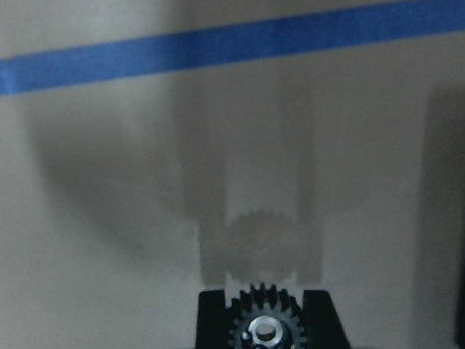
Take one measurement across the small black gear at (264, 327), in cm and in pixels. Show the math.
Physical size ≈ 1.8 cm
Edge pixels: (231, 327), (303, 327)
Apparent size = 303 − 231 = 72 px
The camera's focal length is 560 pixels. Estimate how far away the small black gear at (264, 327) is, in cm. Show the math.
Depth = focal length × physical size / apparent size = 560 × 1.8 / 72 = 14.0 cm
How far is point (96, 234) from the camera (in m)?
0.161
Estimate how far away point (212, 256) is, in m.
0.164
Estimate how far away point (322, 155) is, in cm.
15.3
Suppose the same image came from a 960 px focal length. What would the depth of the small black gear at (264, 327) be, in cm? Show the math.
Depth = focal length × physical size / apparent size = 960 × 1.8 / 72 = 24.0 cm
